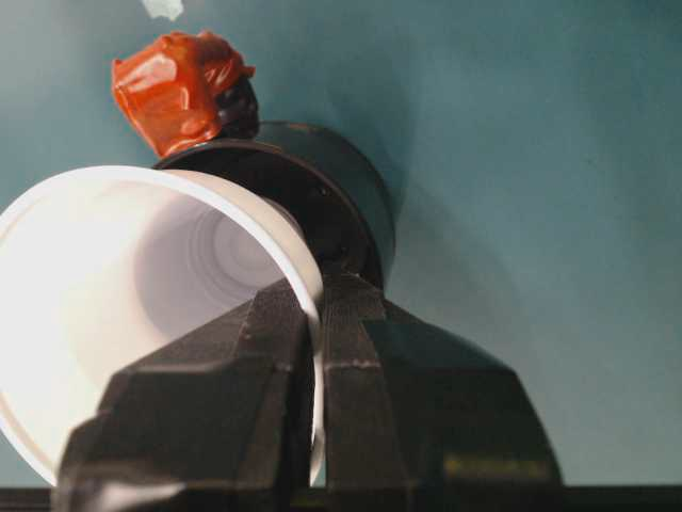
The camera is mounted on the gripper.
point (439, 164) z distance from camera ... 0.217 m
closest between point (49, 90) and the cup @ (128, 288) ... The cup @ (128, 288)
point (77, 60) distance from viewpoint ... 0.222 m
range to point (226, 75) ... 0.175 m
range to point (472, 64) ... 0.206 m
point (61, 300) depth from viewpoint ... 0.142 m
sensor-to-point (341, 64) distance ... 0.211 m
measured distance the cup @ (128, 288) to point (439, 164) ... 0.109 m
